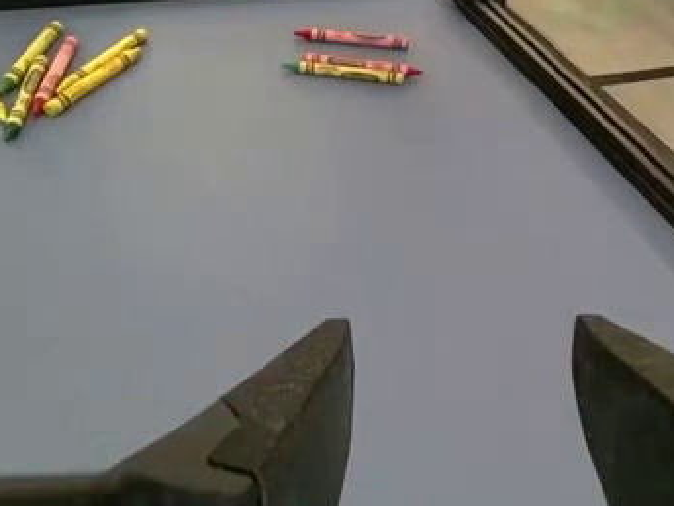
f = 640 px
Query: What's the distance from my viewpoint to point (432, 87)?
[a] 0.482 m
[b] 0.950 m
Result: a
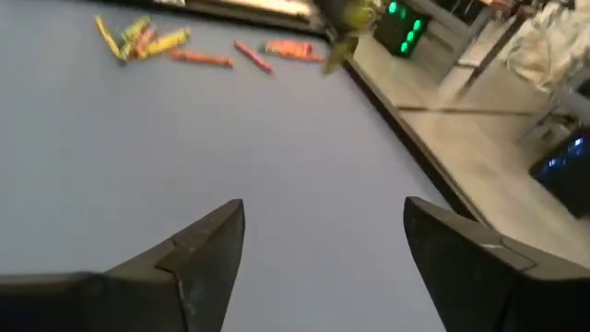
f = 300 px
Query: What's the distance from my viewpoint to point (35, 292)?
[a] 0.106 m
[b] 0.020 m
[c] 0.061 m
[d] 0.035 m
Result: d
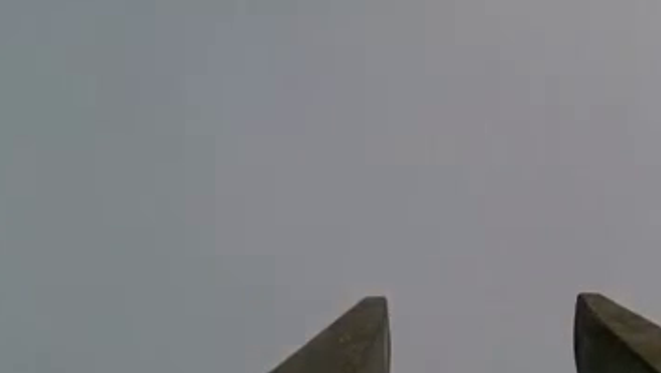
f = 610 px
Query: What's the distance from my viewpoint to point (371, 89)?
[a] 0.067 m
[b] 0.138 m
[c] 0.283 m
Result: c
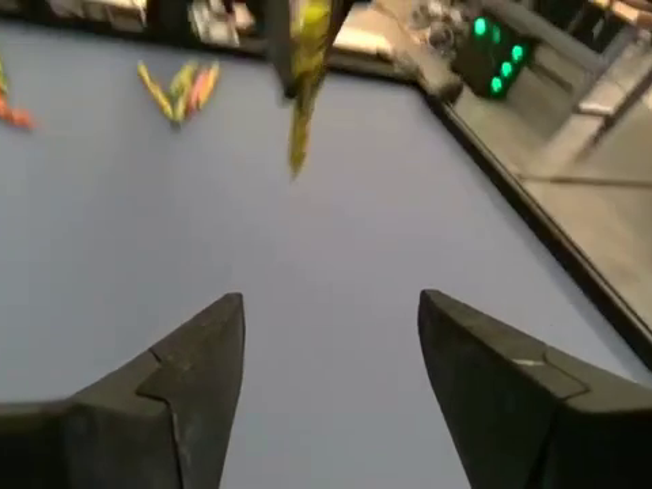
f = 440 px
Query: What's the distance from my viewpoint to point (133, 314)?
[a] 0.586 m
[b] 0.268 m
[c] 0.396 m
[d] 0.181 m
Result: b
